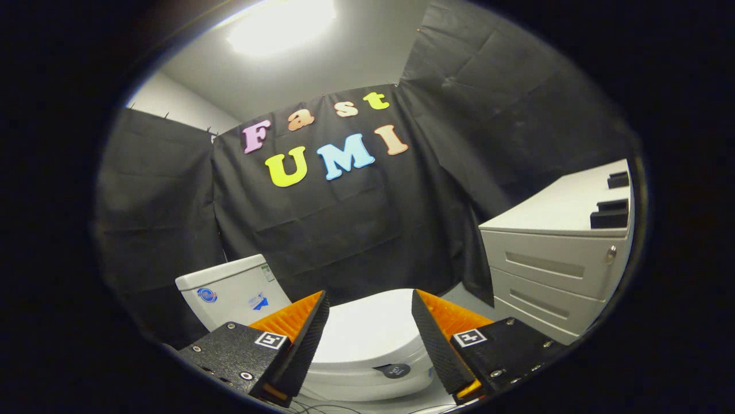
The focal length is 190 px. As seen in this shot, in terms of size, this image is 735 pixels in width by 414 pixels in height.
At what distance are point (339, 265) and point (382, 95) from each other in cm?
177.1

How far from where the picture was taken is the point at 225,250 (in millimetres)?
990

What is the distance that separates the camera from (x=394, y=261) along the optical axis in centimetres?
115.3

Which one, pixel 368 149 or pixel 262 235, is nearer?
pixel 262 235

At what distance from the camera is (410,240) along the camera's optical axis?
118.9cm

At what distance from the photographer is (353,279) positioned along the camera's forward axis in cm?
111.4

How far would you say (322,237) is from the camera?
115.5 centimetres

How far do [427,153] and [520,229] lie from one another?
114.2 centimetres

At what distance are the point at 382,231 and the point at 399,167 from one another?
538 millimetres

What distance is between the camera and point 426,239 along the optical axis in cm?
119.5

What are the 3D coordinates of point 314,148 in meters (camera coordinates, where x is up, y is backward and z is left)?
(0.576, -1.307, 0.449)

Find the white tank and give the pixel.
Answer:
(232, 290)

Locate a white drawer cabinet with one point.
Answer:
[551,270]

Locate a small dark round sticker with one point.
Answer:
[395,371]

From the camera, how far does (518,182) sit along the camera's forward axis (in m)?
0.738

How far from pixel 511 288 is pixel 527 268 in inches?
4.37

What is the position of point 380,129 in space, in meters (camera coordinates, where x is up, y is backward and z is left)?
(0.787, -1.369, -0.053)

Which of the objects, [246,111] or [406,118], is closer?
[406,118]

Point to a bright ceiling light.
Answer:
(275, 26)

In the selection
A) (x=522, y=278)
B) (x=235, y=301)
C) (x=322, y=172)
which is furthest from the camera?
(x=322, y=172)

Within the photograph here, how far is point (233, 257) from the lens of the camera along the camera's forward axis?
99.1 cm
